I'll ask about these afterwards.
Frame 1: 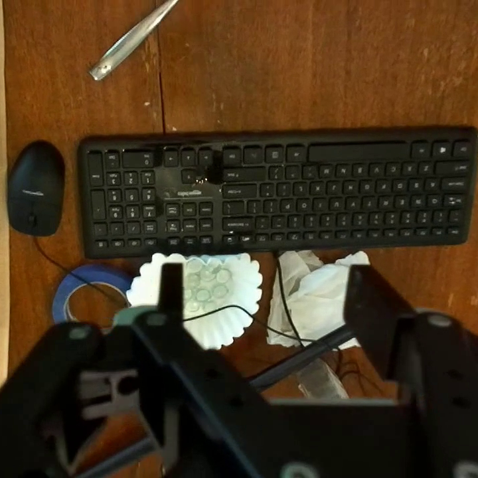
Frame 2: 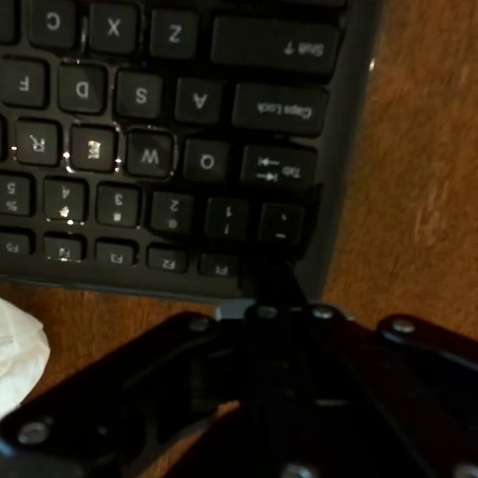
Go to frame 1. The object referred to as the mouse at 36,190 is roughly 10.6cm long.
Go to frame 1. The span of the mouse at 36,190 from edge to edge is 6.1cm.
